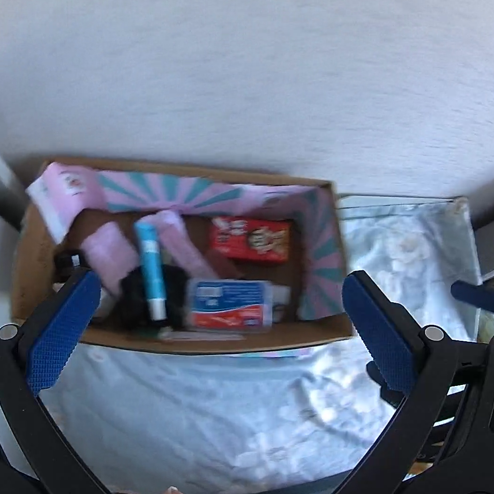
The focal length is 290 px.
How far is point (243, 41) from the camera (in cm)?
19.8
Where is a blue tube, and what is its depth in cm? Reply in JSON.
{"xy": [150, 273], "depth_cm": 28.2}
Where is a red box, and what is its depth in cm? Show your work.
Location: (253, 240)
Edges: (210, 237), (289, 243)
Size in pixels = √((289 − 210)² + (243 − 237)²) = 79 px
Real size ≈ 9.6 cm
Depth = focal length × real size ÷ size in pixels = 290 × 9.6 ÷ 79 = 35.2 cm
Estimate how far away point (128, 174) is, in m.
0.308
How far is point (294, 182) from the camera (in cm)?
31.6
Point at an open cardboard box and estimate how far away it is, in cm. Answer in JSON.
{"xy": [44, 249], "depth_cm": 27.7}
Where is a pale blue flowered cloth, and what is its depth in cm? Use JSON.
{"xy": [222, 414], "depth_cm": 28.1}
